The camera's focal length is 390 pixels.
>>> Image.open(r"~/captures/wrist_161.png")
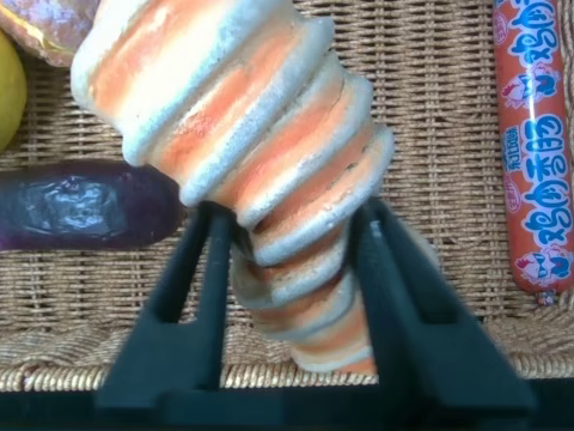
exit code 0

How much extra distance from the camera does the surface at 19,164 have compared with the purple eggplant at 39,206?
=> 0.048 m, approximately.
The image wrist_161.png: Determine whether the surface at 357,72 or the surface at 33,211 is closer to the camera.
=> The surface at 33,211, I think.
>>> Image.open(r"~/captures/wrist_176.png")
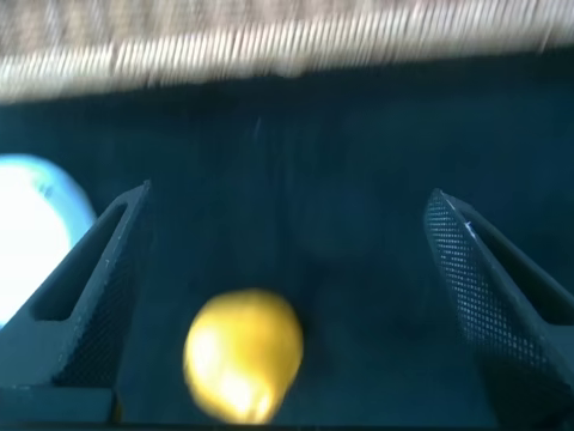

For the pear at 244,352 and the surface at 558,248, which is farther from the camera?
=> The surface at 558,248 is more distant.
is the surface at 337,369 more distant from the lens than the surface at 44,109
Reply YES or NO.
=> YES.
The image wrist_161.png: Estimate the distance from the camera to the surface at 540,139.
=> I'd estimate 0.207 m.
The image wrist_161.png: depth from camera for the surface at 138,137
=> Around 0.092 m.
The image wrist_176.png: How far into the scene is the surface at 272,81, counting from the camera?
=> It's 0.233 m away.
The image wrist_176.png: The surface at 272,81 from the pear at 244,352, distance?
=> About 0.157 m, straight-line.
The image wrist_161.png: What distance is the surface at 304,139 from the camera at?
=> 0.096 m.
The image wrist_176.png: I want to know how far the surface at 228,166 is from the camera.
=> It's 0.245 m away.
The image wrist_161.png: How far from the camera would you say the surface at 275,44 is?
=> 0.091 m from the camera.
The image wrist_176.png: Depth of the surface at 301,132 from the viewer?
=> Estimated at 0.240 m.
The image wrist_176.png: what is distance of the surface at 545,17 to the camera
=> It's roughly 0.195 m from the lens.
